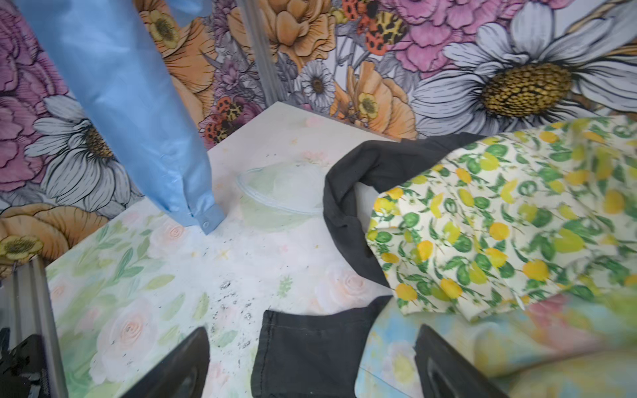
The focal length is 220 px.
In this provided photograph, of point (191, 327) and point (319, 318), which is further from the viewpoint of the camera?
point (191, 327)

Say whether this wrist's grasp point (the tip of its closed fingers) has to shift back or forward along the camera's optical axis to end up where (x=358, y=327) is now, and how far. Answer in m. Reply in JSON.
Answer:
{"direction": "forward", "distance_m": 0.191}

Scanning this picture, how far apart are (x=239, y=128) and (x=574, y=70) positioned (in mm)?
741

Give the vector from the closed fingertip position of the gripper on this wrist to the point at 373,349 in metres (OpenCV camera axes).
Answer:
(0.072, 0.101, 0.164)

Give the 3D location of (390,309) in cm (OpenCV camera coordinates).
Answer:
(9.5, 11.3, 27.1)

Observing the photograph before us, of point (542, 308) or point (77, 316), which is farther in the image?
point (77, 316)

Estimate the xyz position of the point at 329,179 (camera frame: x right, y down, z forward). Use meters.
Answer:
(0.031, -0.052, 0.399)

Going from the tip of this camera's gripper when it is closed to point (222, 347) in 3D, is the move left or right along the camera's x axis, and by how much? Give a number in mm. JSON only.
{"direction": "left", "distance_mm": 128}

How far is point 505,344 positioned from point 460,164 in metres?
0.204

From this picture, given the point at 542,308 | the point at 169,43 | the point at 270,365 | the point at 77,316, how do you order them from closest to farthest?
the point at 542,308 → the point at 270,365 → the point at 77,316 → the point at 169,43

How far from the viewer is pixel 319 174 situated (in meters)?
0.498

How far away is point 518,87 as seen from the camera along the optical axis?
34.5 cm

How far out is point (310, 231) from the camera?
41.1 centimetres

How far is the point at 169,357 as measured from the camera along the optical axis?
0.073 m

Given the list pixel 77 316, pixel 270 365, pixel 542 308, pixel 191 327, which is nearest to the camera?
pixel 542 308

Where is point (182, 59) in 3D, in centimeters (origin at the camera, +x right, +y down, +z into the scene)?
(-31.8, -34.8, 54.6)

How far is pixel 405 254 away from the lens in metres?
0.304

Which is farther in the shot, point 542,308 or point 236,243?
point 236,243

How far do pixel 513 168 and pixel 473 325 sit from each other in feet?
0.647

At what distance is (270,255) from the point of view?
15.64 inches

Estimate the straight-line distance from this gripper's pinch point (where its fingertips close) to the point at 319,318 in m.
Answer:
0.241

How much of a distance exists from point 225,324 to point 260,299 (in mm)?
60

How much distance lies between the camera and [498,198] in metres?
0.285

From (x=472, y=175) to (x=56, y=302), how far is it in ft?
2.420

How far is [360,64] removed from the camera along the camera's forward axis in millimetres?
503

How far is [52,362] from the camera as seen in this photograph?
33.8 cm

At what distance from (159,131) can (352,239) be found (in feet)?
1.016
